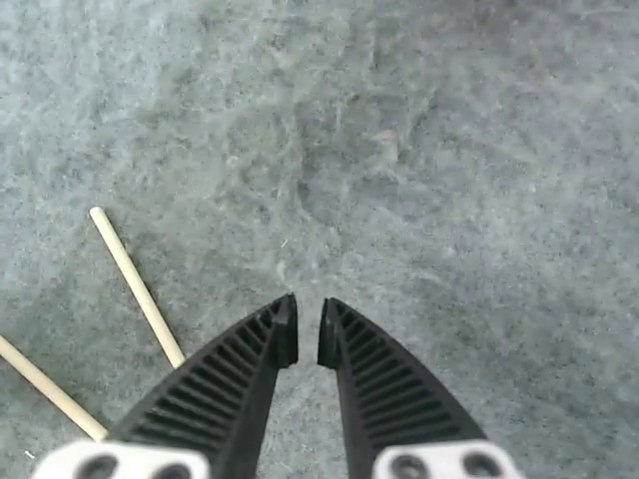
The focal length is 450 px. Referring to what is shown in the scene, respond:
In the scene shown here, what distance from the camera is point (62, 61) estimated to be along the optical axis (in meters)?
0.223

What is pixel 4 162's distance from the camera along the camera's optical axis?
21.4 centimetres

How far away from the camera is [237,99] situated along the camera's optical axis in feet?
0.697

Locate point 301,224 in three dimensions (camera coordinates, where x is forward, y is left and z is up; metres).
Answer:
(0.199, 0.013, 0.007)

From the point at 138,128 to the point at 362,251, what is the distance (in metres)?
0.121

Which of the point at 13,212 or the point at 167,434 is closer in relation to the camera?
the point at 167,434

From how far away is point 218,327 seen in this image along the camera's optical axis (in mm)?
193

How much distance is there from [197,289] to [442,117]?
0.134 meters

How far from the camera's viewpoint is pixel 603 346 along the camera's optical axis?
0.596 ft

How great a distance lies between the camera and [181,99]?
0.214 m

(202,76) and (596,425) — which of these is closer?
(596,425)

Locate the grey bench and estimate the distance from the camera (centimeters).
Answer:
[448,150], 20.1 centimeters

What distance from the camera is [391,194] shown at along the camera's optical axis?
19.9 cm

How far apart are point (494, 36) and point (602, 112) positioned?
5.9cm

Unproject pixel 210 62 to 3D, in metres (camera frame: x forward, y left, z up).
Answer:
(0.217, 0.058, 0.085)

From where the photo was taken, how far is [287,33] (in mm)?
218

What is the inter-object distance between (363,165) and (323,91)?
0.041 m

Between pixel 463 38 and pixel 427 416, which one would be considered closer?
pixel 427 416
